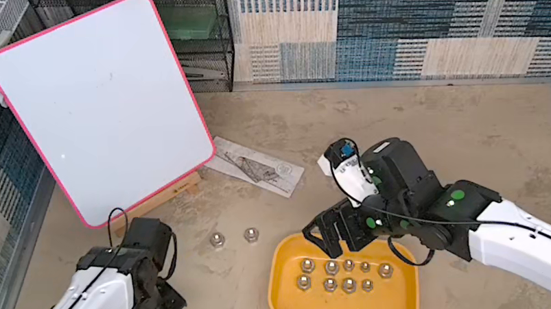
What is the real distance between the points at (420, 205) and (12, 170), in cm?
81.6
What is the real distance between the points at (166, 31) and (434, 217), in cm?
57.9
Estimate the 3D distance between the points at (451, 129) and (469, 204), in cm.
58.7
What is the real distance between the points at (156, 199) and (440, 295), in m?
0.55
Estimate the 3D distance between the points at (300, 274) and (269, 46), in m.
0.52
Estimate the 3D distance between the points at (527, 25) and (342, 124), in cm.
46.5
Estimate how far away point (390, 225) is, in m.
0.68
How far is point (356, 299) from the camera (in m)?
0.91
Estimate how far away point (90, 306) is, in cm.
53.9
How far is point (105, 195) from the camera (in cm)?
92.7
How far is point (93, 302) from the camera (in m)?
0.55
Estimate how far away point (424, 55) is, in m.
1.22
